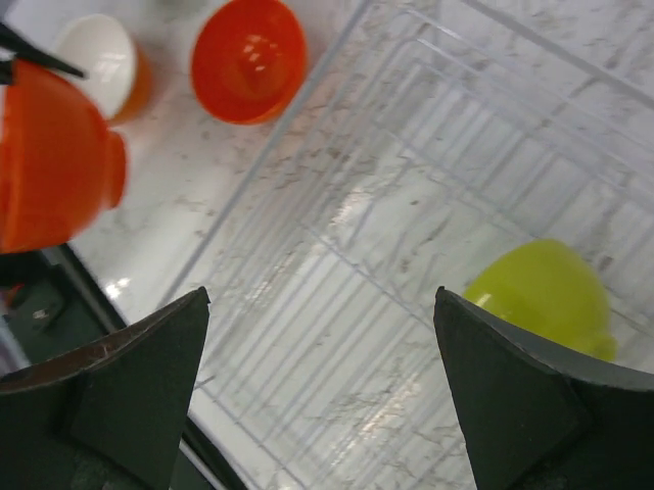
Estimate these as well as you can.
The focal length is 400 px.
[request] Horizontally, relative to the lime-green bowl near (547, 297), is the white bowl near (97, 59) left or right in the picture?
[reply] Left
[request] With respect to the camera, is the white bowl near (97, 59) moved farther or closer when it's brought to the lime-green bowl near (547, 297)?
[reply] Closer
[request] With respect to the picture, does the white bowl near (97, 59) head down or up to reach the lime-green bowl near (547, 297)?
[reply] Down
